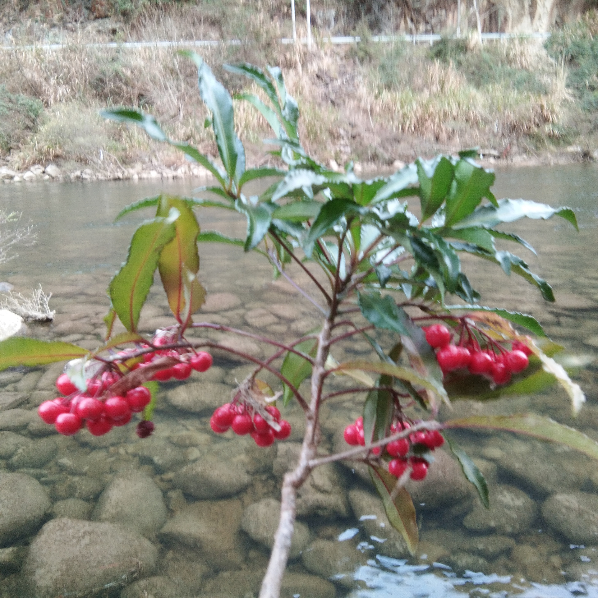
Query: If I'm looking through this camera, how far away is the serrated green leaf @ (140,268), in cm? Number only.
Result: 47.3
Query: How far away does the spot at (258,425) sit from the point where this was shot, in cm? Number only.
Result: 51.9
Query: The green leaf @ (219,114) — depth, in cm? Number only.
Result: 48.8
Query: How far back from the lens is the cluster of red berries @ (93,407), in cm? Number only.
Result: 47.4
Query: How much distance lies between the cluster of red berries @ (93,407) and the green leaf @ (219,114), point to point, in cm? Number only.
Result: 19.1
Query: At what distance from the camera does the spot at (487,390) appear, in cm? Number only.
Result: 50.0
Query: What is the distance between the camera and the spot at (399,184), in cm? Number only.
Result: 46.4
